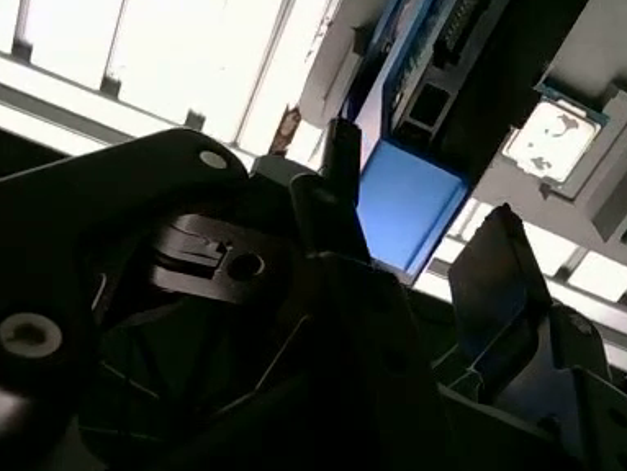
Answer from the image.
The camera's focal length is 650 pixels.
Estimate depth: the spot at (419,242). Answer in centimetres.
Looks like 14.3 centimetres.

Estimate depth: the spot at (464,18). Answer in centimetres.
Looks like 12.3 centimetres.

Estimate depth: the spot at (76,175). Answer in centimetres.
Looks like 9.3 centimetres.

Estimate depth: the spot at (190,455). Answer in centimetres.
Looks like 6.9 centimetres.

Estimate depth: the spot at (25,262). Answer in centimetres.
Looks like 7.6 centimetres.

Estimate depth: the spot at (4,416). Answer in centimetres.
Looks like 6.4 centimetres.

